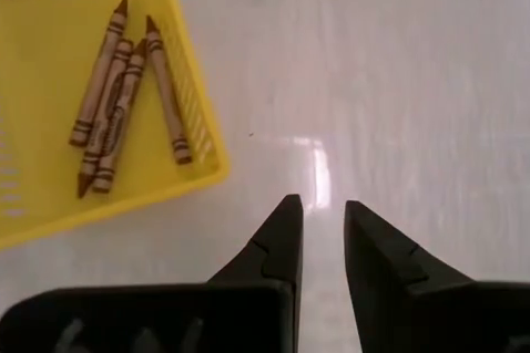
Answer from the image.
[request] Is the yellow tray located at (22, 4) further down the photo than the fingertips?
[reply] No.
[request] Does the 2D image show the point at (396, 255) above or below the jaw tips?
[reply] Below.
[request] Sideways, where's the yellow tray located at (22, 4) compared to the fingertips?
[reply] Left 16.6 centimeters.
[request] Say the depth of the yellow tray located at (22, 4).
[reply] 20.3 centimeters.
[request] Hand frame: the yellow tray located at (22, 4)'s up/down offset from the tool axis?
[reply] Up 6.5 centimeters.
